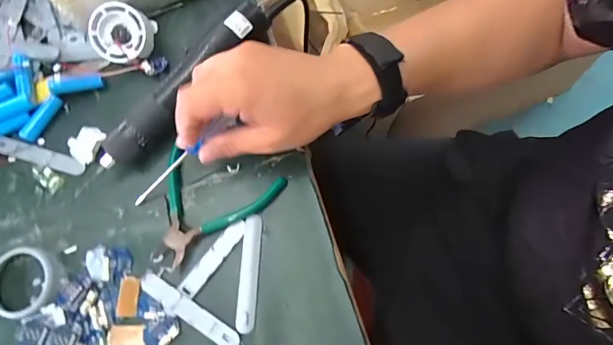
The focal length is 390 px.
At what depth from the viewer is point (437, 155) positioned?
507 mm

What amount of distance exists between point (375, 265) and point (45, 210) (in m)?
0.363

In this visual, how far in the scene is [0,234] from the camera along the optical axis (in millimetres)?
350

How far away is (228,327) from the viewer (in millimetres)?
315

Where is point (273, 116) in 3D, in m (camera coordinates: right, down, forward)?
(-0.024, -0.041, 0.283)

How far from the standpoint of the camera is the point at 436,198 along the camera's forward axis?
0.473 m

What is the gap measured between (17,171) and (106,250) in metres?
0.125

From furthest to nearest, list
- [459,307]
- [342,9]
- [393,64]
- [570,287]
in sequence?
[342,9] > [459,307] > [570,287] > [393,64]

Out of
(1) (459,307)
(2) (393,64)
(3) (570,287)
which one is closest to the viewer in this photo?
(2) (393,64)

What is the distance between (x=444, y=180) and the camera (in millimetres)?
464

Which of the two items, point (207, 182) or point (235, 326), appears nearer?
point (235, 326)

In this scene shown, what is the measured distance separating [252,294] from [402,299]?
230 mm

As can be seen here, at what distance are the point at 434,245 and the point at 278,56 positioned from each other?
1.010ft

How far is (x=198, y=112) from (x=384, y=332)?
0.344m

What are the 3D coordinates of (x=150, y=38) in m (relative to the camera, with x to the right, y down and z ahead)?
(-0.160, -0.137, 0.397)

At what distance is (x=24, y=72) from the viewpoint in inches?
14.82

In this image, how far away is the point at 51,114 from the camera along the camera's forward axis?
0.380 meters

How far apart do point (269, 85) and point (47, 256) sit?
0.817ft

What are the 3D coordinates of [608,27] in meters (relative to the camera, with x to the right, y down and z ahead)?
(0.228, -0.109, 0.293)

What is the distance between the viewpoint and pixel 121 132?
34.4 cm

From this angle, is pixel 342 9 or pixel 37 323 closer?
pixel 37 323

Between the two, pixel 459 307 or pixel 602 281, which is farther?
pixel 459 307

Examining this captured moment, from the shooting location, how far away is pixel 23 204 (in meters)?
0.357
